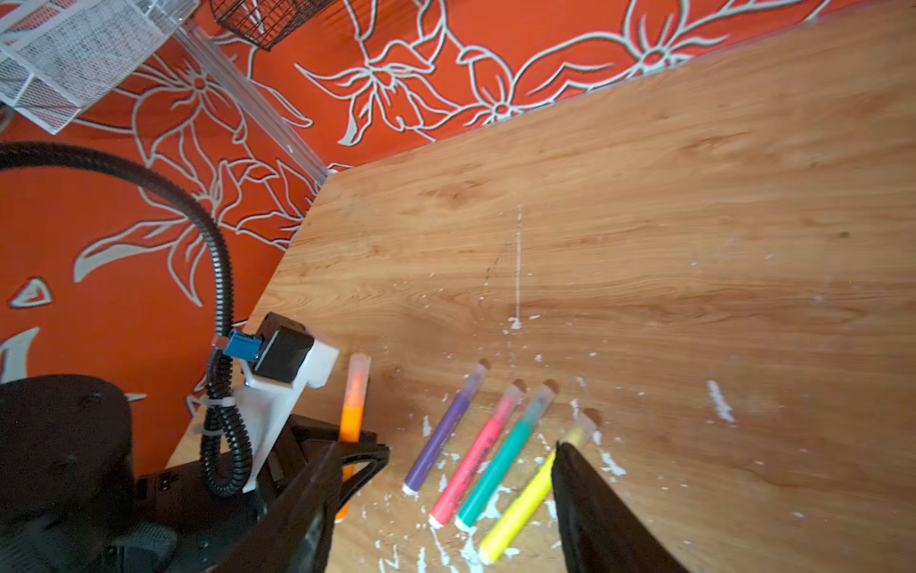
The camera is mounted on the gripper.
Query: Give the end-effector-frame move to the yellow pen at <516, 516>, all three parts. A rough figure will do.
Result: 6 cm to the right / 18 cm down / 8 cm forward.
Query: Am I closer to the orange pen at <351, 419> or to the purple pen at <453, 416>?
Result: The orange pen.
